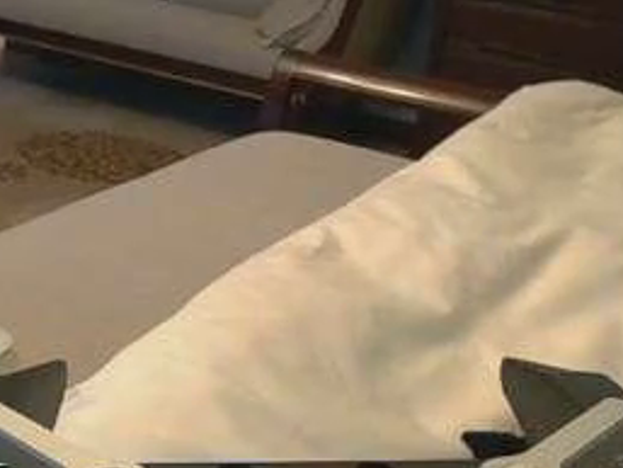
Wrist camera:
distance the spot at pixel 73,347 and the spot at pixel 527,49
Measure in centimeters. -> 254.3 cm.
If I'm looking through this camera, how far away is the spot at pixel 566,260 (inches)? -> 31.3 in.
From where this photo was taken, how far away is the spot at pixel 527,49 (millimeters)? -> 3158 mm.
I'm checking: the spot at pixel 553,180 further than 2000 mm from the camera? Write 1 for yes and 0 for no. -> 0
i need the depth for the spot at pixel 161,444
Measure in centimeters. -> 40.6 cm.
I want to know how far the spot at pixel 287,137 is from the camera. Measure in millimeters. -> 1822 mm.
